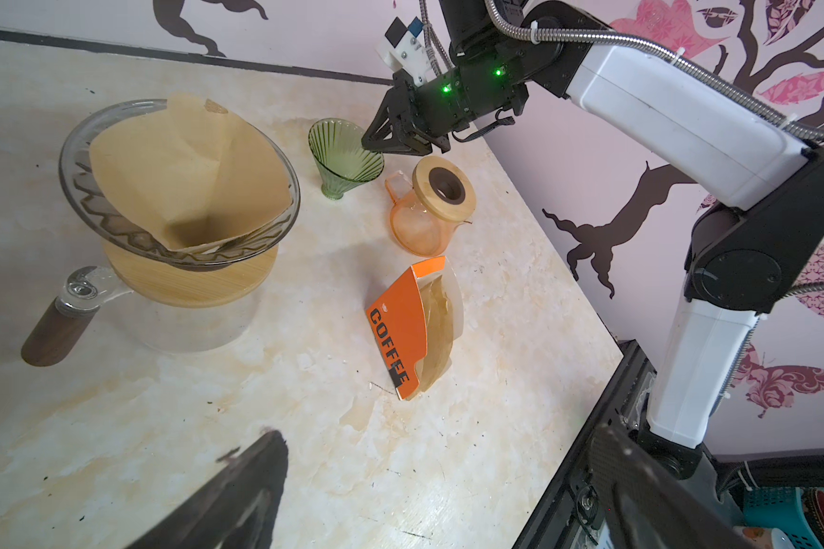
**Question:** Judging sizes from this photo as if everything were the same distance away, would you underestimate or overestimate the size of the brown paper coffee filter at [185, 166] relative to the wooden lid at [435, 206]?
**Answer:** overestimate

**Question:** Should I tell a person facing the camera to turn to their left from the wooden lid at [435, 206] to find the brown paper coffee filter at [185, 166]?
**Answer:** no

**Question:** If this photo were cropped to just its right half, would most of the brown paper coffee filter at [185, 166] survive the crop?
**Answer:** no

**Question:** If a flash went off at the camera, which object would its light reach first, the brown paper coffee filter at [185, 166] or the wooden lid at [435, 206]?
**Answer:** the brown paper coffee filter

